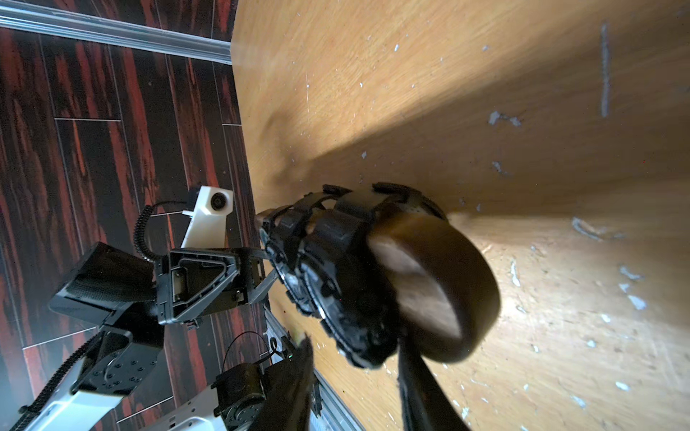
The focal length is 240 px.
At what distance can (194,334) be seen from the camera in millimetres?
683

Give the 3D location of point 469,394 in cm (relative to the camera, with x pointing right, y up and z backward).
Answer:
(8.2, -11.5, -16.5)

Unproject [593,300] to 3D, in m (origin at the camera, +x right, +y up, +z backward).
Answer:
(0.106, -0.035, -0.104)

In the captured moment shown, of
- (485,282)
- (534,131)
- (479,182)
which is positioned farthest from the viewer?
(479,182)

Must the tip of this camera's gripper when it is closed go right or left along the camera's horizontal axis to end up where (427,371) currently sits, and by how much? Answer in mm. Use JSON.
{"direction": "right", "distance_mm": 24}

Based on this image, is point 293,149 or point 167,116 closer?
point 293,149

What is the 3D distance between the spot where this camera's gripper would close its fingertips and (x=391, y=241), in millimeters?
47

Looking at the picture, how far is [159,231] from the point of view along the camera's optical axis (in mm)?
643

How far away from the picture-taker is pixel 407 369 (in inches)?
3.09

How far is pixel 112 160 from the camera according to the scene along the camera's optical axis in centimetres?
59.2

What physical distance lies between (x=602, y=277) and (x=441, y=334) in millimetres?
82

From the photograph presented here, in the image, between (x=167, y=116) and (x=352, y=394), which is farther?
(x=167, y=116)

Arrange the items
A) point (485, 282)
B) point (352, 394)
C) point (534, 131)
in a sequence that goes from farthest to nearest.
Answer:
point (352, 394) → point (534, 131) → point (485, 282)

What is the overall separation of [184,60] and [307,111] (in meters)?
0.61

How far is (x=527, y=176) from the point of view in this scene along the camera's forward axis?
0.388 feet

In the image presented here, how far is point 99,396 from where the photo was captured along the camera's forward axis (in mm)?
284

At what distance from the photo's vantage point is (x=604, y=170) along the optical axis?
9.6 centimetres

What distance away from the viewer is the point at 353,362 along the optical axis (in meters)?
0.09

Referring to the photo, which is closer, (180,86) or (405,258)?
(405,258)

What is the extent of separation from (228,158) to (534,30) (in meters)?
0.78

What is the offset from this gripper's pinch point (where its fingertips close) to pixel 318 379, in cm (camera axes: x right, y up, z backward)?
(-5.6, -22.5, -33.4)

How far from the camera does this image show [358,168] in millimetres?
235

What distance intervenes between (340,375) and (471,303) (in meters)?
0.34

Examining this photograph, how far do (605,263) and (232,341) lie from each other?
2.824 ft

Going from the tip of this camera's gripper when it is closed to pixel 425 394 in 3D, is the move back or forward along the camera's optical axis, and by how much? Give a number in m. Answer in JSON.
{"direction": "back", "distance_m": 0.028}

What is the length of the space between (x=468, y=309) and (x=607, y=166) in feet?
0.28

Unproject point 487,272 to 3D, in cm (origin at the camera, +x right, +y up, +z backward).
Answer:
(4.2, -1.6, -7.3)
